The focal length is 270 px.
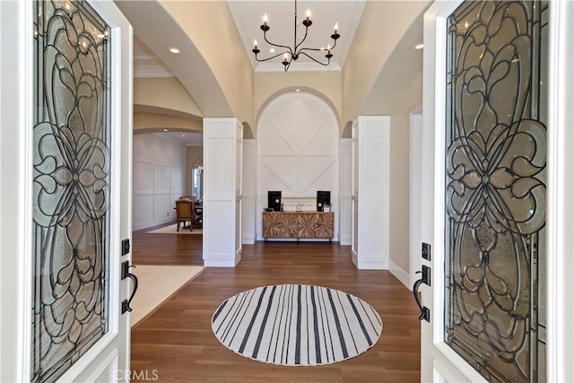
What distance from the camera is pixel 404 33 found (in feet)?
7.70

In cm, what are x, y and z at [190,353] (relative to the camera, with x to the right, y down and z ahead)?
(-81, 136, 228)

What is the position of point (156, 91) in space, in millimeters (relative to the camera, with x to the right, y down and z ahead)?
(-2715, -2090, 5672)

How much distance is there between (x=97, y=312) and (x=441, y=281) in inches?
58.9

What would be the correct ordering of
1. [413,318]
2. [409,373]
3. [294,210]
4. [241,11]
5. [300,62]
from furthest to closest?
[294,210] → [300,62] → [241,11] → [413,318] → [409,373]

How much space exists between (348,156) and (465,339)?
568 cm

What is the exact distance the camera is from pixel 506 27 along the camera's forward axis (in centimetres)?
93

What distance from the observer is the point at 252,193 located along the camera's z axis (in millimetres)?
6707

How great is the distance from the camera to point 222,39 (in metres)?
3.82

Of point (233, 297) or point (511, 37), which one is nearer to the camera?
point (511, 37)

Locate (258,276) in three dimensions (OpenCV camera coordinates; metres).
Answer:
(-0.45, 1.35, 4.33)

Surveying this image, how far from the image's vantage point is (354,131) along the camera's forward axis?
16.6 ft

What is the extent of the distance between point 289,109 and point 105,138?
241 inches

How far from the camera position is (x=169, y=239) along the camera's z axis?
23.9ft

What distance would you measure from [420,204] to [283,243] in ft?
12.4

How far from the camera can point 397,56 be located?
272 centimetres

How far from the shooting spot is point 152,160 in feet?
32.1

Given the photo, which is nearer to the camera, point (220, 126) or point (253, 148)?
point (220, 126)

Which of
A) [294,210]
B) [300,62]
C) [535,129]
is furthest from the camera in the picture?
[294,210]

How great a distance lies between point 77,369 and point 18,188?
71 cm

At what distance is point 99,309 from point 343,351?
1.92 metres

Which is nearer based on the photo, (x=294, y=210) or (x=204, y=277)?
(x=204, y=277)

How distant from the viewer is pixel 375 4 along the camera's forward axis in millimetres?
3352
